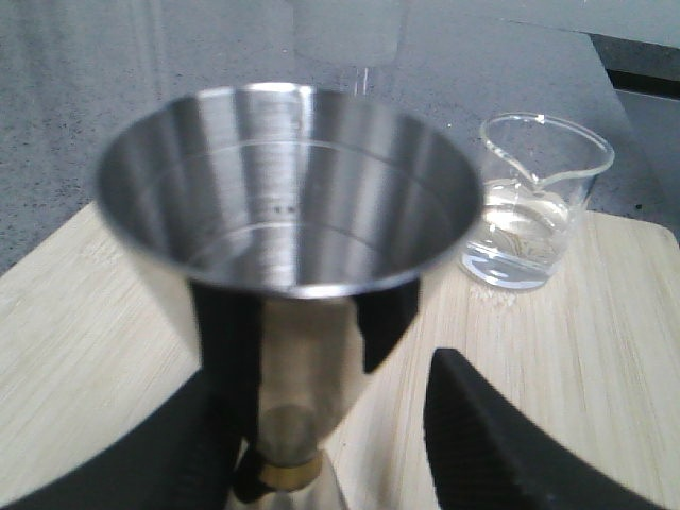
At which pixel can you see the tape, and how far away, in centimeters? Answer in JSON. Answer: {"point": null, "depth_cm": null}
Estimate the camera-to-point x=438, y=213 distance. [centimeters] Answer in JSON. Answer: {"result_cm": 7.7}
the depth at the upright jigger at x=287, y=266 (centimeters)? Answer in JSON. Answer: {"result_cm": 9.7}
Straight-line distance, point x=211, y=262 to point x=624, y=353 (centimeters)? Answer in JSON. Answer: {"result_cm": 17.8}
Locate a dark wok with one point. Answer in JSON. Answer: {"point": null}
